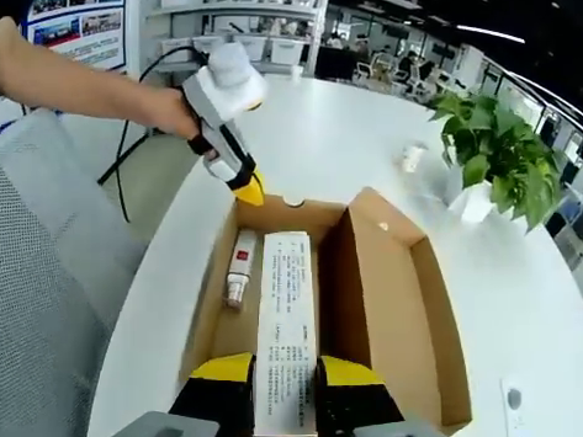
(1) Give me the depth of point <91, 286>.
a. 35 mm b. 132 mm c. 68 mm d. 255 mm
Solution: d
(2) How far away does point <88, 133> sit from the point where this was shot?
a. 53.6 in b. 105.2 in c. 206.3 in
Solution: a
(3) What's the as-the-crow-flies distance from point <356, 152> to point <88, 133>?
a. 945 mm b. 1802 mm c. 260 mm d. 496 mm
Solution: b
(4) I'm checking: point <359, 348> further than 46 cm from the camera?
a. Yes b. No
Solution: b
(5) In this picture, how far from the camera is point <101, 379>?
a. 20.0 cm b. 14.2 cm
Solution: a
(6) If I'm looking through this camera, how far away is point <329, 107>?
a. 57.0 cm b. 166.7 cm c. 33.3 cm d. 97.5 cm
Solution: d
